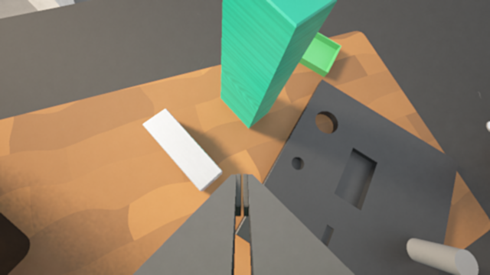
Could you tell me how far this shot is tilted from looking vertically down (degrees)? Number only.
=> 19
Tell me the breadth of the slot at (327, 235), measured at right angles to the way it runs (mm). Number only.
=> 8
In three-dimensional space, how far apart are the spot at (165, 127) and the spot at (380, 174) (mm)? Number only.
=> 231
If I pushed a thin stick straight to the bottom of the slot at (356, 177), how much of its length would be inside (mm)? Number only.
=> 7
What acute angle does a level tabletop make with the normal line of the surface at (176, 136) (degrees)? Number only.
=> 90
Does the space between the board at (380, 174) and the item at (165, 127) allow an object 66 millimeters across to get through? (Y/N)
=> N
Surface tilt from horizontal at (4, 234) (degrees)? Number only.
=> 90
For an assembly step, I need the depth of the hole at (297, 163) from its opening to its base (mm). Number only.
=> 8
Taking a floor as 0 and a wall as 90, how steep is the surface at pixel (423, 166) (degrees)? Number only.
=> 0
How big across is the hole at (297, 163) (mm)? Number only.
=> 14
